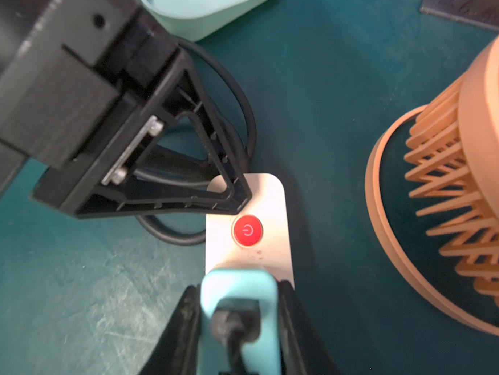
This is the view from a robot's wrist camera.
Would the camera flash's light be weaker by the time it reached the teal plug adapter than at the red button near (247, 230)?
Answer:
no
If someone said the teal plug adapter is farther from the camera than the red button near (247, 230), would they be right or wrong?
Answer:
wrong
